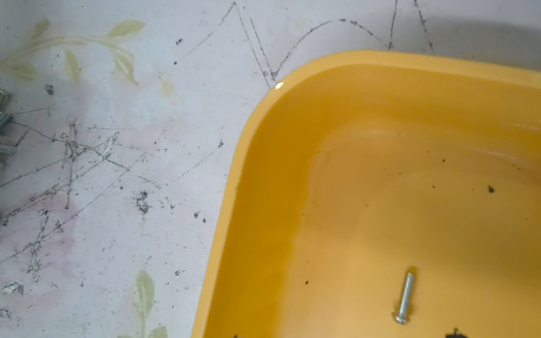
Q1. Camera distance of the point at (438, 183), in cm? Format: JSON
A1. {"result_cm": 16.6}

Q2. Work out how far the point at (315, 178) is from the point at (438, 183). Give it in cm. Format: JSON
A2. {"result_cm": 6.7}

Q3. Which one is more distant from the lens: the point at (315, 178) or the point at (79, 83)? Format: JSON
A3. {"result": "point at (79, 83)"}

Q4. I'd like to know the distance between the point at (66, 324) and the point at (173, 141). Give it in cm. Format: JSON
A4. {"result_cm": 13.0}

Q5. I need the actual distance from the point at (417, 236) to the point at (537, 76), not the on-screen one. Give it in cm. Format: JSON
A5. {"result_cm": 9.3}

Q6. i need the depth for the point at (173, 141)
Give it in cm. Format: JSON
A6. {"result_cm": 23.6}

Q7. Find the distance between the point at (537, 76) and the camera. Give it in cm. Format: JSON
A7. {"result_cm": 10.0}

